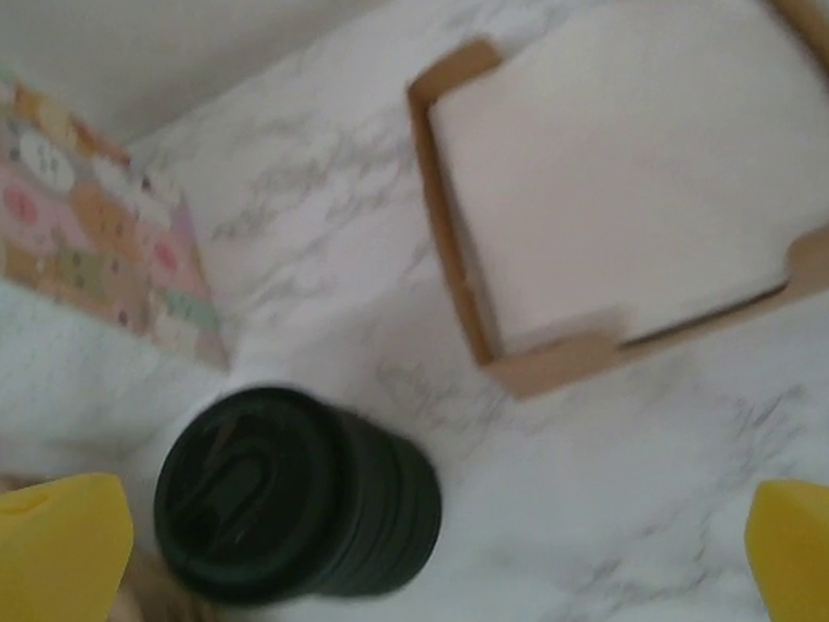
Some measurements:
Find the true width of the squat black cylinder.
Roughly 78 millimeters.
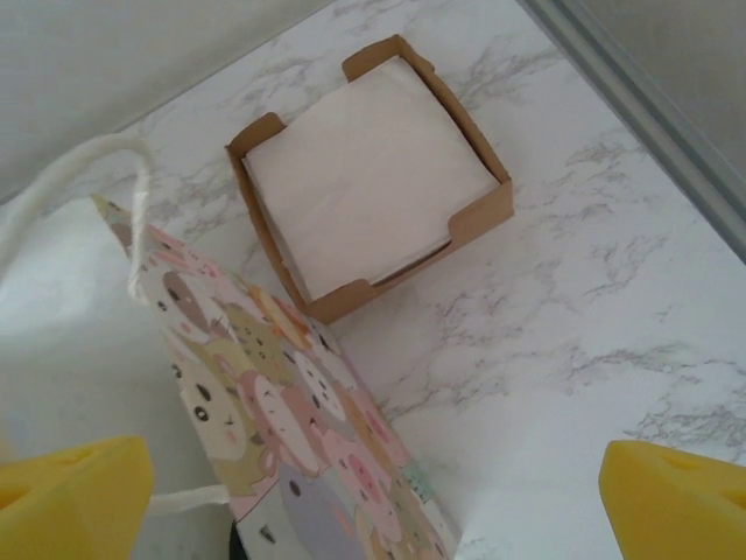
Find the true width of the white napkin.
Roughly 193 millimeters.
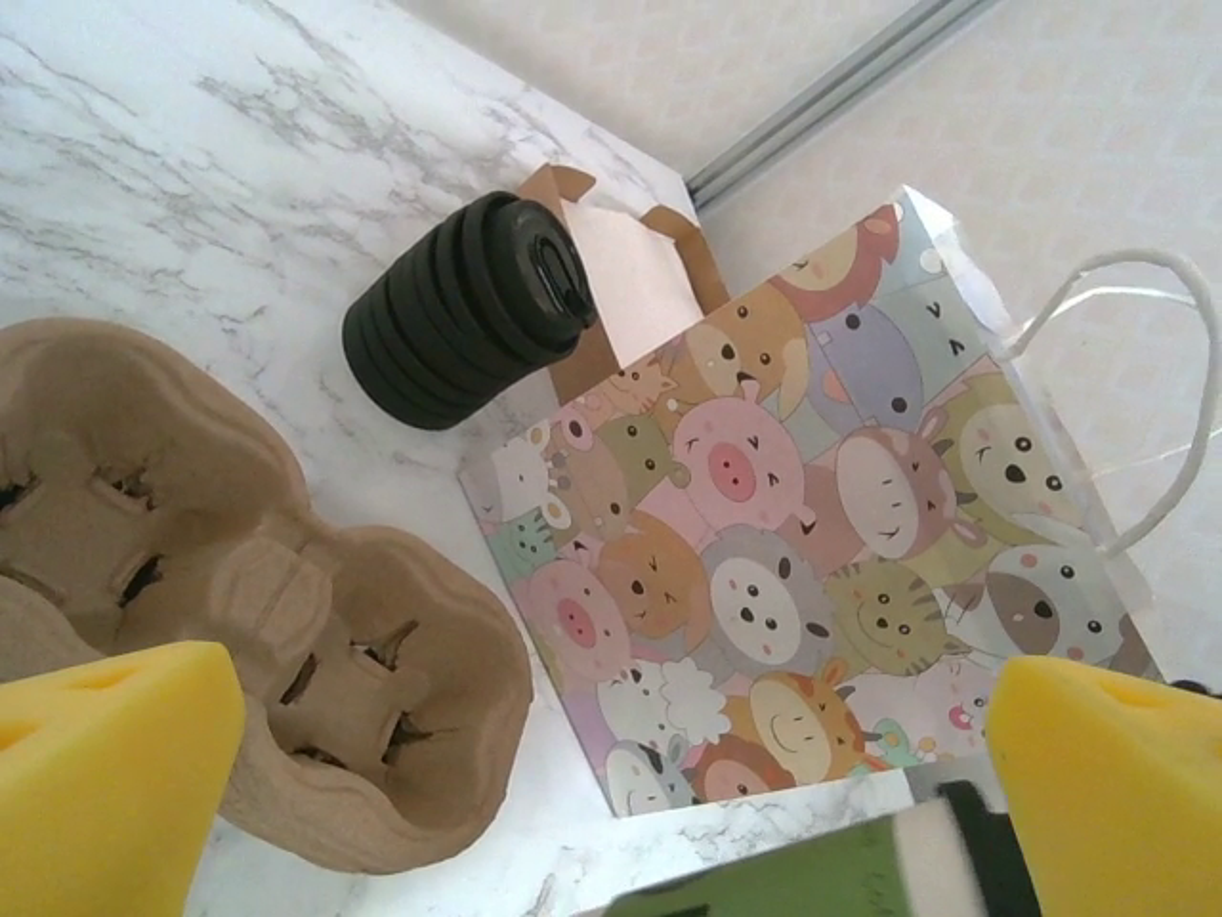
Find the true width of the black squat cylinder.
Roughly 83 millimeters.
